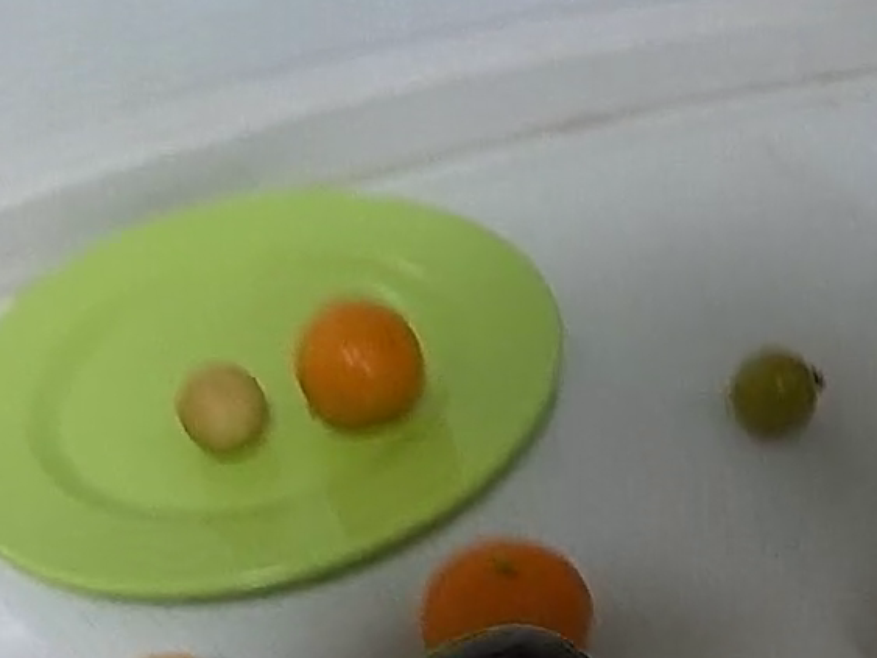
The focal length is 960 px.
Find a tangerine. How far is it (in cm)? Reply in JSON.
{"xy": [359, 365], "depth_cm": 28.3}
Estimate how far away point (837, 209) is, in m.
0.420
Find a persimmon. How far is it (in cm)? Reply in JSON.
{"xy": [507, 588], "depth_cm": 21.8}
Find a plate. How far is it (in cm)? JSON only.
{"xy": [482, 297], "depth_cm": 34.1}
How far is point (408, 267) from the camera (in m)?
0.363
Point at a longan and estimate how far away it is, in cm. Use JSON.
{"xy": [220, 407], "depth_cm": 28.5}
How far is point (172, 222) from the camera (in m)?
0.384
